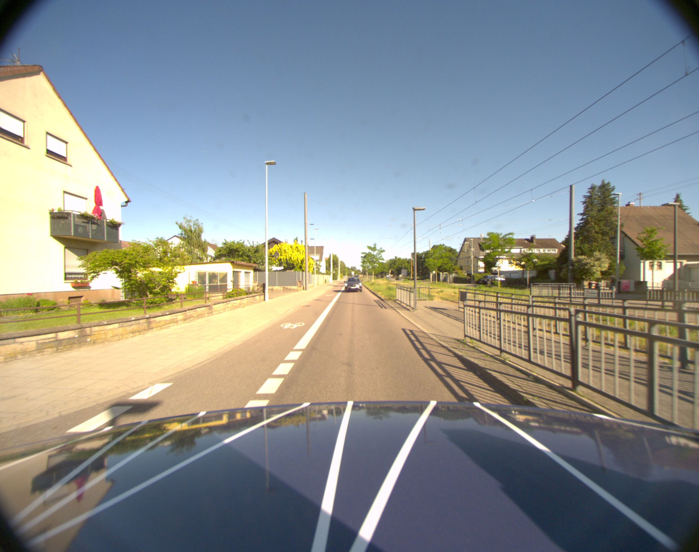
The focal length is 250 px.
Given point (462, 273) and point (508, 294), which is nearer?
point (508, 294)

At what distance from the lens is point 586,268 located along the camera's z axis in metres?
24.3

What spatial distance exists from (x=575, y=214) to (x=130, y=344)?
35605 millimetres

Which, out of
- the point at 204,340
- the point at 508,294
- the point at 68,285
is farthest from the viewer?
the point at 508,294

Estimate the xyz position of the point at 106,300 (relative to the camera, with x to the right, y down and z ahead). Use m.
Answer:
(-14.38, 1.28, 14.47)

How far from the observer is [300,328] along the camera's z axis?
27.4 feet

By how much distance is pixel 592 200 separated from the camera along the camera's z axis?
85.7ft

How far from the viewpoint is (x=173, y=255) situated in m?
11.2

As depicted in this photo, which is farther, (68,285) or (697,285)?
(697,285)

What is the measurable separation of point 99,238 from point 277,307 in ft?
33.9

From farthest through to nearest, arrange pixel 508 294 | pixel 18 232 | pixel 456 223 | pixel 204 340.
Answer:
1. pixel 456 223
2. pixel 508 294
3. pixel 18 232
4. pixel 204 340

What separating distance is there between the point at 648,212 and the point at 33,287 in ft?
167

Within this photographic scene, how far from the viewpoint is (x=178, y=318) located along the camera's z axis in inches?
305

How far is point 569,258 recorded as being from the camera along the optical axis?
26.5 m

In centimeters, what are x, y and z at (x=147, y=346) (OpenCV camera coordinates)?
(-499, 165, 601)

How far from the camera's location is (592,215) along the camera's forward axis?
2561 cm

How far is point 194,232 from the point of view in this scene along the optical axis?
39.9 metres

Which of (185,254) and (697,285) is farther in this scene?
(697,285)

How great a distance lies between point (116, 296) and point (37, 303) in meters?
5.95

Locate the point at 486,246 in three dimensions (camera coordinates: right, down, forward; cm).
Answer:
(1288, -304, 2332)

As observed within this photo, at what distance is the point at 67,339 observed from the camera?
513 cm

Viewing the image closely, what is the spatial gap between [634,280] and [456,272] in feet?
114

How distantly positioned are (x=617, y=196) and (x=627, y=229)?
25.6 ft
